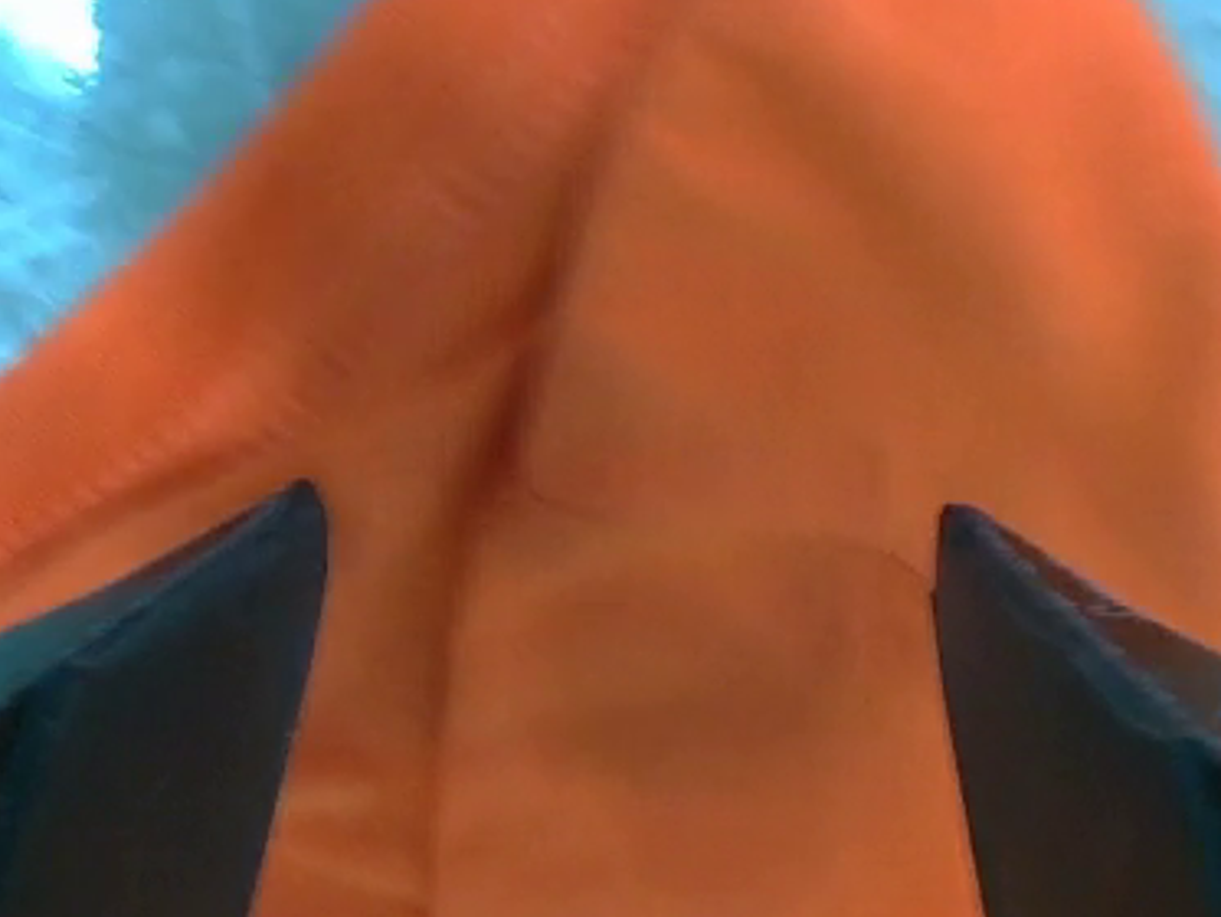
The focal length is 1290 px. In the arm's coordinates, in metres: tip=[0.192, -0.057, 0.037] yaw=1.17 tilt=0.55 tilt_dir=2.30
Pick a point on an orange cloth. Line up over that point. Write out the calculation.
Orange cloth: pixel (757, 198)
Going straight down, the gripper lands at: (593, 459)
Error right in the image ≈ 0.022 m
Error up in the image ≈ 0.033 m
Image right, in the arm's axes = (cos(yaw), sin(yaw)) = (cos(1.17), sin(1.17)) = (0.390, 0.921)
Image up, in the arm's axes = (-sin(yaw), cos(yaw)) = (-0.921, 0.390)
Move = error right · image right + error up · image up = 0.022 · (0.390, 0.921) + 0.033 · (-0.921, 0.390) = (-0.022, 0.033) m
Target = tip + move = (0.192, -0.057) + (-0.022, 0.033) = (0.170, -0.024) m
Length of the move = √((-0.022)² + 0.033²) = 0.040 m
Already lined up (within 0.02 m)? 0.040 ≥ 0.02, so no
